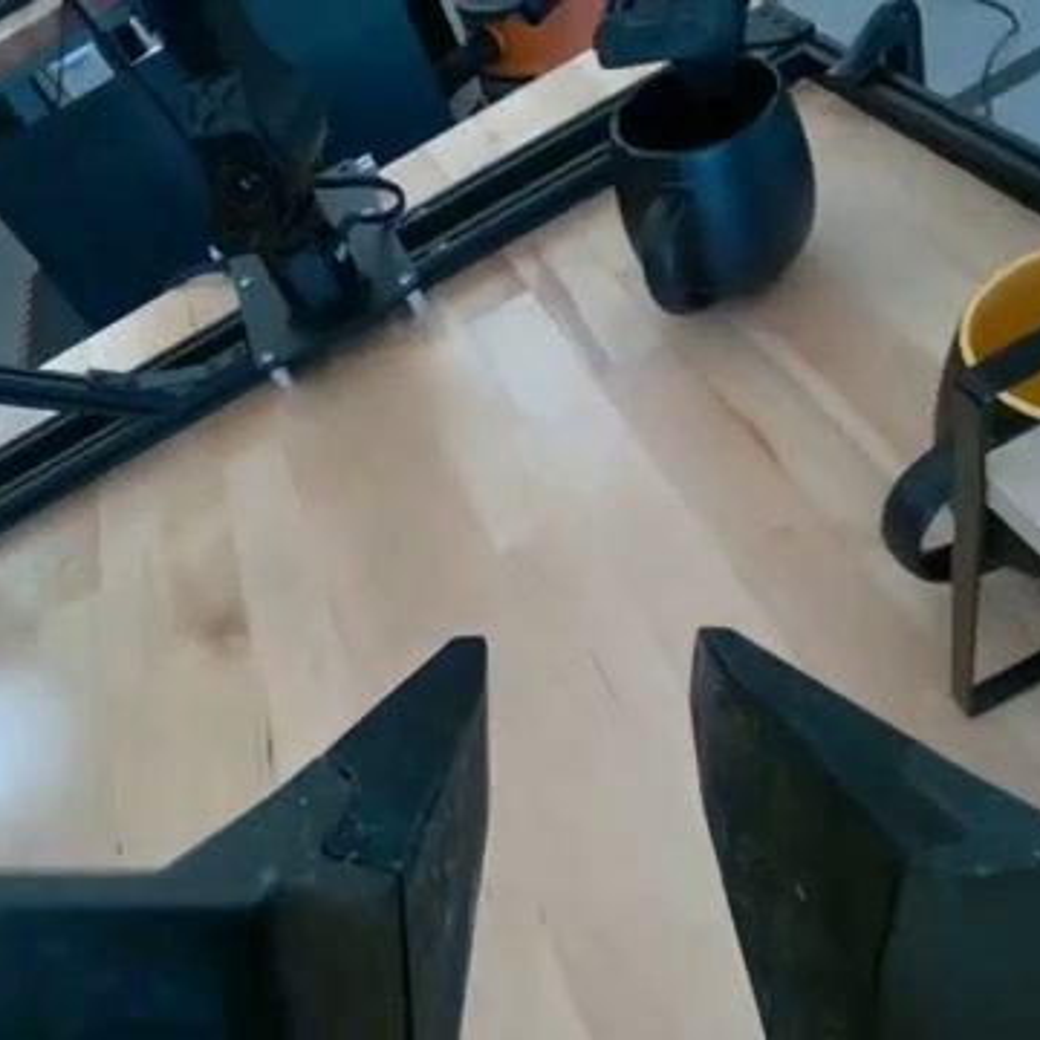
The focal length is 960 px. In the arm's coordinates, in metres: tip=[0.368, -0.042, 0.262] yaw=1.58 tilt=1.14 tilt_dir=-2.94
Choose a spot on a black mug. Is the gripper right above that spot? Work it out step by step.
Black mug: pixel (715, 163)
Going straight down, the gripper lands: below the picture
Error right in the picture ≈ 0.035 m
Error up in the picture ≈ 0.382 m
Picture right, in the arm's axes = (cos(yaw), sin(yaw)) = (cos(1.58), sin(1.58)) = (-0.009, 1.000)
Picture up, in the arm's axes = (-sin(yaw), cos(yaw)) = (-1.000, -0.009)
Move = error right × picture right + error up × picture up = 0.035 × (-0.009, 1.000) + 0.382 × (-1.000, -0.009) = (-0.382, 0.032) m
Target = tip + move = (0.368, -0.042) + (-0.382, 0.032) = (-0.014, -0.010) m
Length of the move = √((-0.382)² + 0.032²) = 0.383 m
Lined up (within 0.02 m)? 0.383 ≥ 0.02, so no
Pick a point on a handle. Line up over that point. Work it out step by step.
Handle: pixel (668, 261)
Going straight down, the gripper lands: below the picture
Error right in the picture ≈ -0.002 m
Error up in the picture ≈ 0.376 m
Picture right, in the arm's axes = (cos(yaw), sin(yaw)) = (cos(1.58), sin(1.58)) = (-0.009, 1.000)
Picture up, in the arm's axes = (-sin(yaw), cos(yaw)) = (-1.000, -0.009)
Move = error right × picture right + error up × picture up = -0.002 × (-0.009, 1.000) + 0.376 × (-1.000, -0.009) = (-0.376, -0.005) m
Target = tip + move = (0.368, -0.042) + (-0.376, -0.005) = (-0.008, -0.047) m
Length of the move = √((-0.376)² + (-0.005)²) = 0.376 m
Lined up before moving (within 0.02 m)? 0.376 ≥ 0.02, so no
